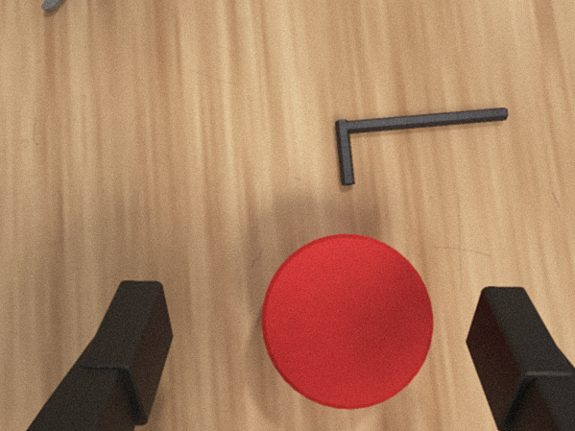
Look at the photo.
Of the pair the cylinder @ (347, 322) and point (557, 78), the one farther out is point (557, 78).
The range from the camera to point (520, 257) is 163 mm.
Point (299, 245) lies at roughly 165 mm from the camera.
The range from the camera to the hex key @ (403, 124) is 165 mm.
